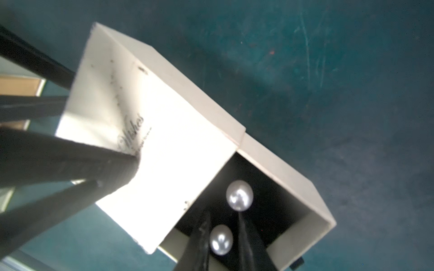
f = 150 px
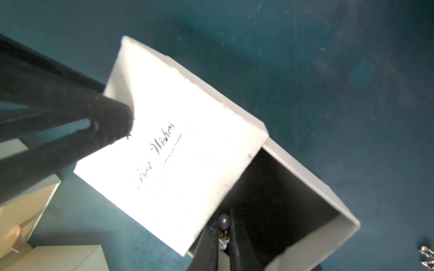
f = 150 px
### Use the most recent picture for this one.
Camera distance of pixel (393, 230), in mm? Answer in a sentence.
The distance from the camera to pixel (393, 230) is 98 mm.

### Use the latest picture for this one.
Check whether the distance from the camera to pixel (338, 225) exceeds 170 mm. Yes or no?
No.

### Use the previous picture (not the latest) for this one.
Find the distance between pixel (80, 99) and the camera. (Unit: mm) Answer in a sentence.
In camera coordinates, pixel (80, 99) has a depth of 77 mm.

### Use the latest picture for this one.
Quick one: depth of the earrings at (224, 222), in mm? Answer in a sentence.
Looking through the camera, the earrings at (224, 222) are about 89 mm away.

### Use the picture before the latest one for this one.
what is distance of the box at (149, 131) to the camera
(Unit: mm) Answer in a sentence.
Judging by eye, the box at (149, 131) is 73 mm from the camera.

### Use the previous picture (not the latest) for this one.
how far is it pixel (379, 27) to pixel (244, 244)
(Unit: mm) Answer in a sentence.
A string stretched from pixel (379, 27) to pixel (244, 244) would measure 116 mm.

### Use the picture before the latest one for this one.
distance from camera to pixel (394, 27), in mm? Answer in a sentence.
Pixel (394, 27) sits 72 mm from the camera.

